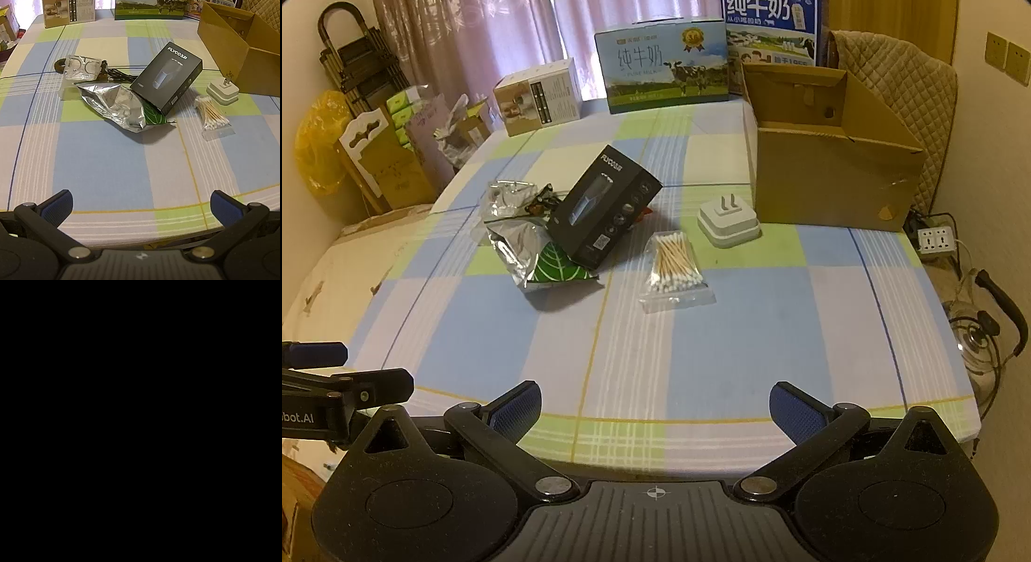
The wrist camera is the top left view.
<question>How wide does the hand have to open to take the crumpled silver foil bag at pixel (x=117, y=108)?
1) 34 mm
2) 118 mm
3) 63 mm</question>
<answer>3)</answer>
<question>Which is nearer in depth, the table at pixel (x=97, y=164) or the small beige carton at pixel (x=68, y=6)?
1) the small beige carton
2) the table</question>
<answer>2)</answer>
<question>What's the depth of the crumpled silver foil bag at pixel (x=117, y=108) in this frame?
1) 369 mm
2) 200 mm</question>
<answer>1)</answer>
